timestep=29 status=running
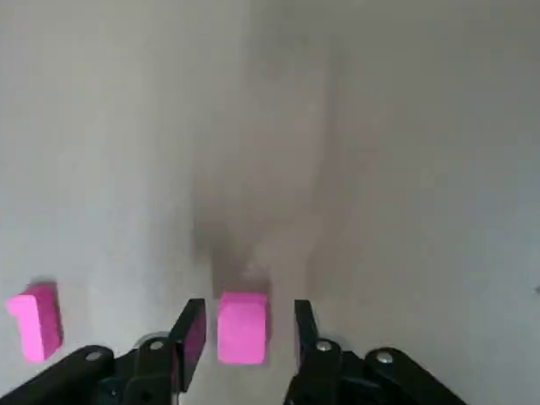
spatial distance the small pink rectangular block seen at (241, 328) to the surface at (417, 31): 16.0 cm.
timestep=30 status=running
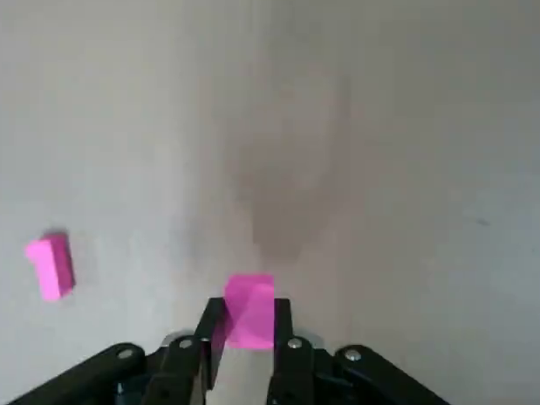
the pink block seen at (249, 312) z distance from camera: 14.9 cm.
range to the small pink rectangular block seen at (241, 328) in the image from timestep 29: 16.5 cm.
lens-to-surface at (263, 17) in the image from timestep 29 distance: 15.2 cm.
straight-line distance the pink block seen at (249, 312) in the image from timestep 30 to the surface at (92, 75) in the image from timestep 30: 15.4 cm.
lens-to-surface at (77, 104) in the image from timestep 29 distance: 16.2 cm.
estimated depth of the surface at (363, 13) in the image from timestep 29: 15.0 cm.
